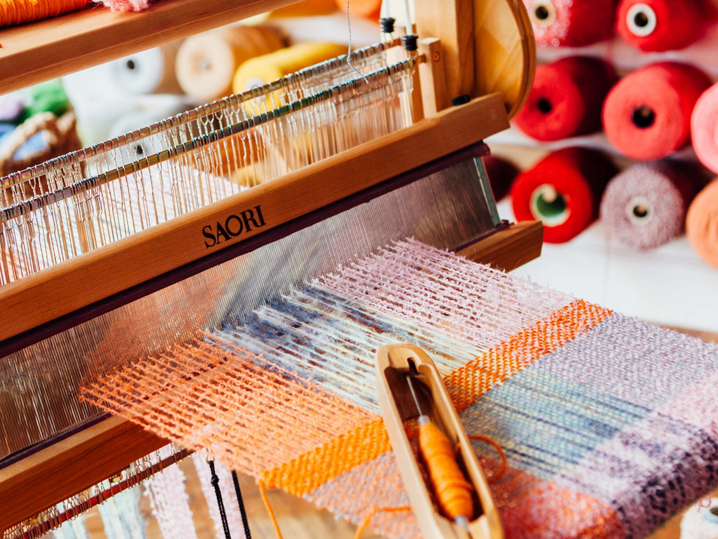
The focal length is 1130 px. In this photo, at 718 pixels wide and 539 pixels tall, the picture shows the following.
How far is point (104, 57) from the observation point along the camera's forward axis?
3.63 feet

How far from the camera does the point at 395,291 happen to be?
1.33m

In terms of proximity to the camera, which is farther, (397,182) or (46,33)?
(397,182)

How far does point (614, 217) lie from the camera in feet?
9.21

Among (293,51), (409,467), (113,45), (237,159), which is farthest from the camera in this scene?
(293,51)

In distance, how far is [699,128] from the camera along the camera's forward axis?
2573mm

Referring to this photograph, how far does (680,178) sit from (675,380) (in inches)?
68.2

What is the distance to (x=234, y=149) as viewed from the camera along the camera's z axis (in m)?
1.33

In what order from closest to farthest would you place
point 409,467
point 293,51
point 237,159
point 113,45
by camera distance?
point 409,467
point 113,45
point 237,159
point 293,51

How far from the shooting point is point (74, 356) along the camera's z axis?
3.87 feet

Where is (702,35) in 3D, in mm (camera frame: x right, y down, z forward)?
(813, -554, 2678)

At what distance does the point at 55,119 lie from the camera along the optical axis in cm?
268

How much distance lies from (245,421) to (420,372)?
0.19 meters

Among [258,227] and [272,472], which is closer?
[272,472]

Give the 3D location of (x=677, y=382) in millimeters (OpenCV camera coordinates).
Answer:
(307, 108, 1096)

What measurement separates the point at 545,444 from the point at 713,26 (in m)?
1.93

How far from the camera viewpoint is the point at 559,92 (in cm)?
273

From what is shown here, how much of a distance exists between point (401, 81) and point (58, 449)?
668 millimetres

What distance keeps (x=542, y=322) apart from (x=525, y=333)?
0.03 metres

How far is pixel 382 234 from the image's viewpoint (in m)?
1.43

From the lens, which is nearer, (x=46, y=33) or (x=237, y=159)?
(x=46, y=33)

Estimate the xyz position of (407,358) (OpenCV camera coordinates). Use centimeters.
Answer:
(5, 8, 106)

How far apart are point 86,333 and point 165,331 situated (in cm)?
10
